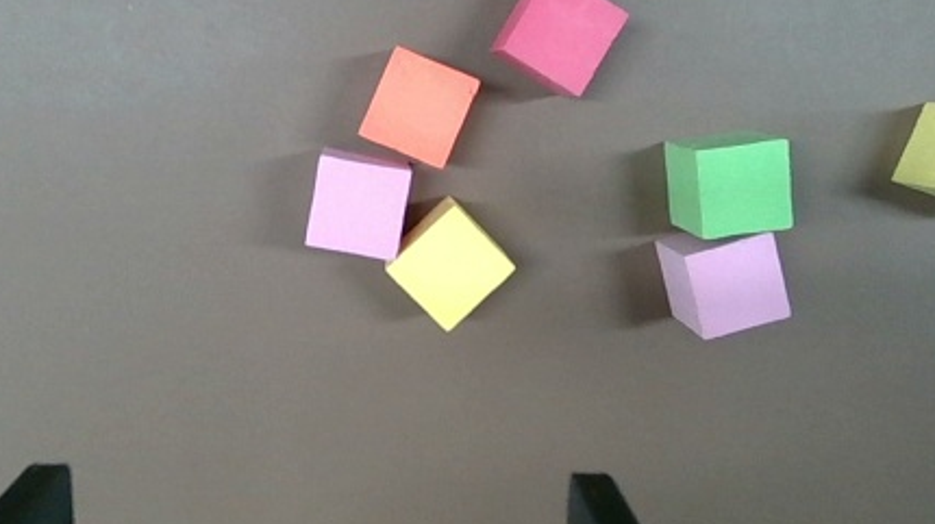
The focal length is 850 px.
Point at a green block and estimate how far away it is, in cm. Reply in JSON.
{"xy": [727, 179], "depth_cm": 54.8}
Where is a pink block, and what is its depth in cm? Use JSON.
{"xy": [557, 35], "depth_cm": 53.5}
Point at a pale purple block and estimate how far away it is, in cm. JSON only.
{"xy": [727, 288], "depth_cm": 55.3}
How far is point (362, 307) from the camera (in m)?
0.619
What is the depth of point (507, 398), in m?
0.628
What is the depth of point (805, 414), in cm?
62.9
